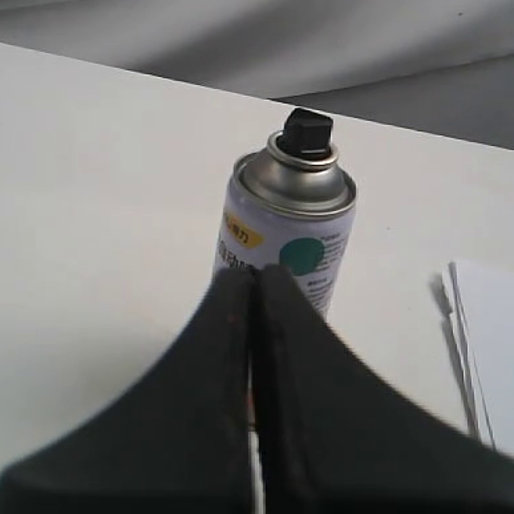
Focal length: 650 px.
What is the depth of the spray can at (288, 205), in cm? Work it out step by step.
Actual size ≈ 5.7 cm
Endpoints: (227, 188), (353, 223)
Size in the image = √((353 − 227)² + (223 − 188)²) = 131 px
Distance = focal length × actual size / size in the image = 650 × 5.7 / 131 = 28.3 cm
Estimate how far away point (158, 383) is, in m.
0.081
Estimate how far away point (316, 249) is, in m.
0.282
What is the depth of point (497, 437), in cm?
35.1
